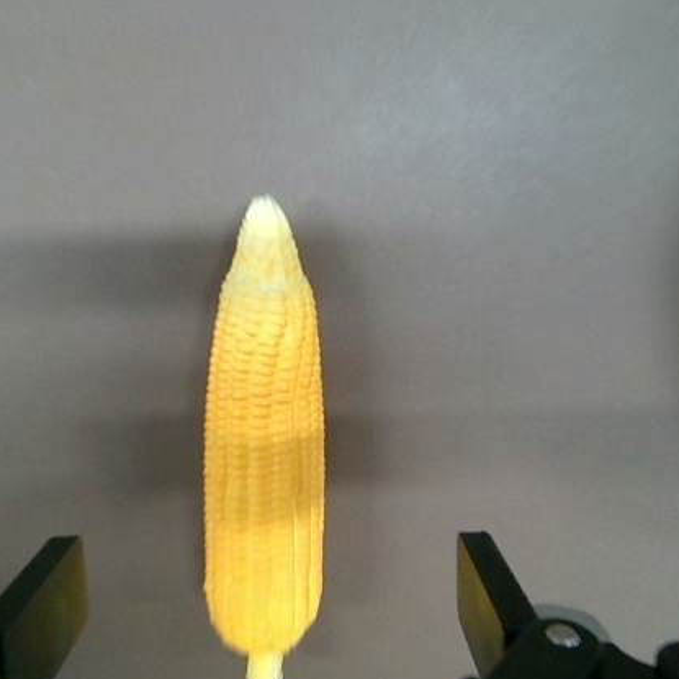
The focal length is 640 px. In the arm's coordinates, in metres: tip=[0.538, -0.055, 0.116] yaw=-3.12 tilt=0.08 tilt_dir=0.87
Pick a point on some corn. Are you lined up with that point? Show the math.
Corn: at (267, 442)
Spot straight below the gripper: (295, 433)
Gap right in the image: about -0.011 m
Gap up in the image: about -0.003 m
Image right, in the arm's axes = (cos(yaw), sin(yaw)) = (cos(-3.12), sin(-3.12)) = (-1.000, -0.022)
Image up, in the arm's axes = (-sin(yaw), cos(yaw)) = (0.022, -1.000)
Move = gap right * image right + gap up * image up = -0.011 * (-1.000, -0.022) + (-0.003) * (0.022, -1.000) = (0.011, 0.003) m
New position = tip + move = (0.538, -0.055) + (0.011, 0.003) = (0.549, -0.052) m
Length of the move = sqrt(0.011^2 + 0.003^2) = 0.011 m
Lined up (within 0.02 m)? 0.011 < 0.02, so yes
